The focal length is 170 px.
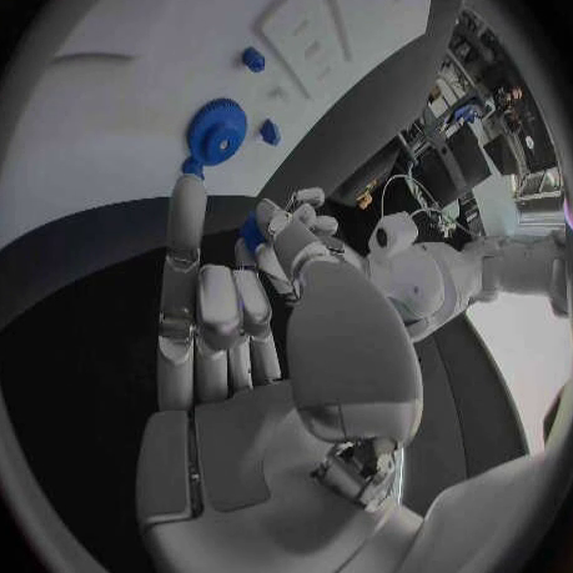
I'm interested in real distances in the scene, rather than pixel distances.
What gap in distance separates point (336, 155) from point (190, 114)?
0.362 meters

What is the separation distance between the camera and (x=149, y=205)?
14.5 cm

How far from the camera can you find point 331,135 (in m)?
0.270

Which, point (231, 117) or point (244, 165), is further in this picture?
point (244, 165)

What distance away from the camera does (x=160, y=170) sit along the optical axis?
0.121 m

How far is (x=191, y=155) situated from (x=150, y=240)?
12.5cm

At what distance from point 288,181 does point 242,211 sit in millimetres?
114

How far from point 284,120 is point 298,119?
2.7 centimetres

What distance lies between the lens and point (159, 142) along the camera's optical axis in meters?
0.099

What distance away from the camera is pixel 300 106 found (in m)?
0.167

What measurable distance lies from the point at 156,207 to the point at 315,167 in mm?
335

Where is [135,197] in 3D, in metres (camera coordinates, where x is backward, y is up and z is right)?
(-0.120, 0.072, -0.152)

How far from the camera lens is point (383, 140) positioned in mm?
433

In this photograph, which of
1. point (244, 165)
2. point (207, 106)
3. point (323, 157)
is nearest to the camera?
point (207, 106)

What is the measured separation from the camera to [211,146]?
0.398 ft

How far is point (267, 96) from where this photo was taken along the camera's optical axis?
5.14 inches

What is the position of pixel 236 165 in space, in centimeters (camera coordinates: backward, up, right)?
(-19.5, 12.8, -6.5)

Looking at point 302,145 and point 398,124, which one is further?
point 398,124

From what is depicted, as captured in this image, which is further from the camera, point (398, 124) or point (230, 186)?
point (398, 124)

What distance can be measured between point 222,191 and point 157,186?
102 millimetres

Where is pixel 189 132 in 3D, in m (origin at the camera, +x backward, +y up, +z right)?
(-0.110, 0.109, -0.085)

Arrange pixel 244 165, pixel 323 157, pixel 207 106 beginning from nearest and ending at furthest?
pixel 207 106 → pixel 244 165 → pixel 323 157

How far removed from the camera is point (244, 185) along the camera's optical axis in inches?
9.65
